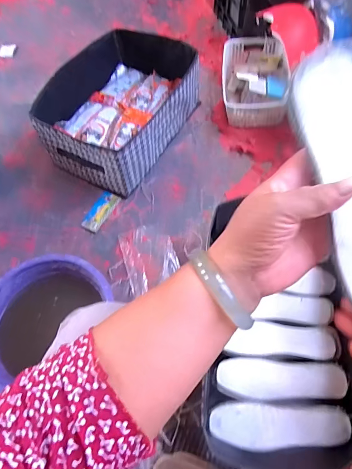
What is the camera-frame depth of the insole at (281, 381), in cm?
64.4
